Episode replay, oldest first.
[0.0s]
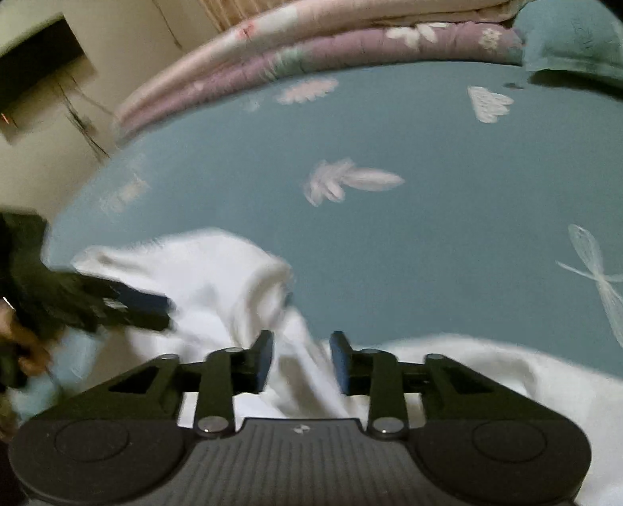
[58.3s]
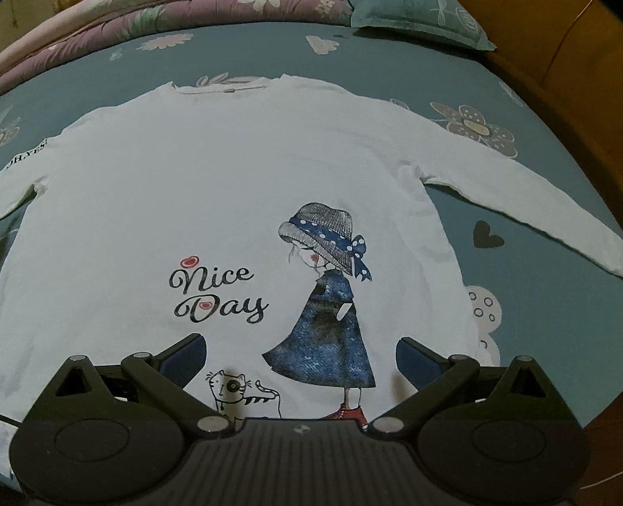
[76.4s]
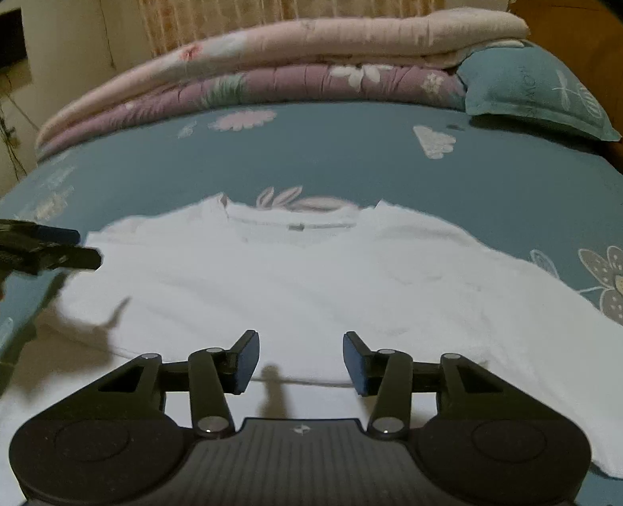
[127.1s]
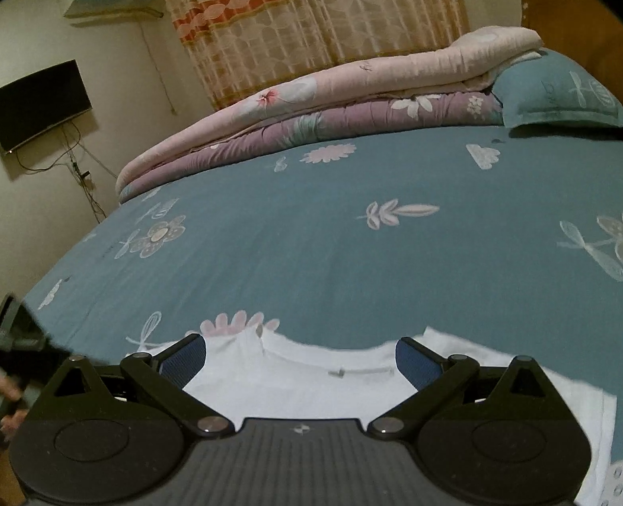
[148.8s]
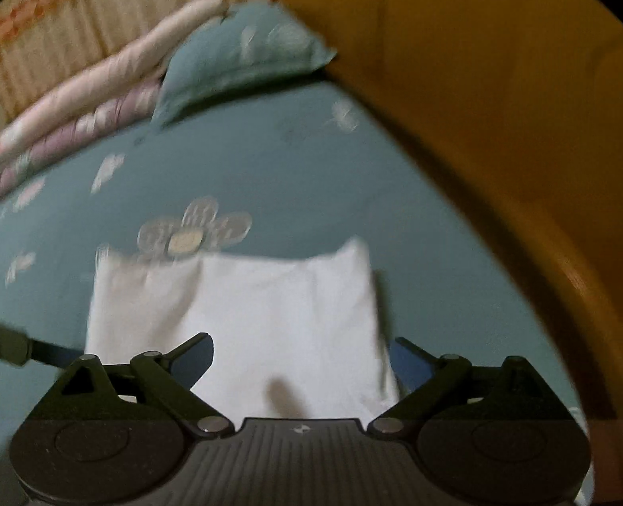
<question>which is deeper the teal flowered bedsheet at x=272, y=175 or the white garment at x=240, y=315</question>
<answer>the teal flowered bedsheet</answer>
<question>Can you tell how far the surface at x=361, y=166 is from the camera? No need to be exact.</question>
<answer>about 389 mm</answer>
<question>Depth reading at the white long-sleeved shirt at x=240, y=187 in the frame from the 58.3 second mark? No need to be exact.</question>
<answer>about 264 mm</answer>
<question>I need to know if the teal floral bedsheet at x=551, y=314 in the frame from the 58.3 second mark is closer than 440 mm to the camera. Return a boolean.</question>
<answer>true</answer>
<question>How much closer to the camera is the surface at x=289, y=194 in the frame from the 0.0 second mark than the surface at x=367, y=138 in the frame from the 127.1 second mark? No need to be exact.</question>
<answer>446 mm</answer>
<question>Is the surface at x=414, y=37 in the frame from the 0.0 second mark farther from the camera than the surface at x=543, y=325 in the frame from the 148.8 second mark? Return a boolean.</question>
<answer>true</answer>
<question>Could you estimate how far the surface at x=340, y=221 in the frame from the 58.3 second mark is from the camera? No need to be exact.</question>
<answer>about 253 mm</answer>
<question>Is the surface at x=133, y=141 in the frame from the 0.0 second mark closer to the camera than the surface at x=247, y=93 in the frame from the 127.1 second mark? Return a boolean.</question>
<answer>true</answer>
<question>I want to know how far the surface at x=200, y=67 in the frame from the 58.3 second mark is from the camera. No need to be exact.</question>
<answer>about 429 mm</answer>
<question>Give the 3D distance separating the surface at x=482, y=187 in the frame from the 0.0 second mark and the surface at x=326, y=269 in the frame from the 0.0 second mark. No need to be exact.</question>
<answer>about 177 mm</answer>
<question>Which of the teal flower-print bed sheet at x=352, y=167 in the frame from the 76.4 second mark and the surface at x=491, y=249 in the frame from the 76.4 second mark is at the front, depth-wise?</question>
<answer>the surface at x=491, y=249 in the frame from the 76.4 second mark</answer>
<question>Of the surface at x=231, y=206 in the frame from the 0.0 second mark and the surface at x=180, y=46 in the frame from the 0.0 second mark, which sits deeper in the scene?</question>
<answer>the surface at x=180, y=46 in the frame from the 0.0 second mark</answer>
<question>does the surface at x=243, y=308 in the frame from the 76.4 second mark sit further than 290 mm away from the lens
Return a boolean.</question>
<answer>false</answer>
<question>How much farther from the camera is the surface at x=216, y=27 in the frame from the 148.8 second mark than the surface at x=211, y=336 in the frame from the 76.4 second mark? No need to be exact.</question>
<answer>363 mm</answer>
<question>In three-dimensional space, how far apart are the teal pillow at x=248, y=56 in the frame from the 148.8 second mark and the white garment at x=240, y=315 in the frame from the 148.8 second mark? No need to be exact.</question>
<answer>about 591 mm</answer>
